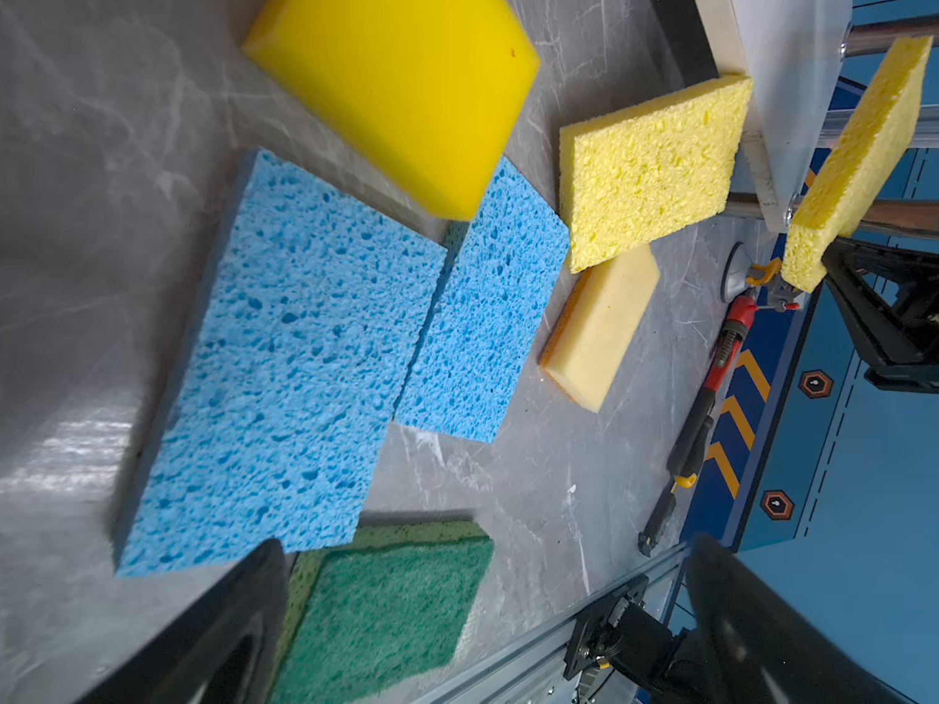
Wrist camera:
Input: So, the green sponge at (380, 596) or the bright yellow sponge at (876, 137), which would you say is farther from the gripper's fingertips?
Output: the bright yellow sponge
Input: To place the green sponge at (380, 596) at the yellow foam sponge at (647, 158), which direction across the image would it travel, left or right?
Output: right
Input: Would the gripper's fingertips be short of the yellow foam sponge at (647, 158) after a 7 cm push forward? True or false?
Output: true
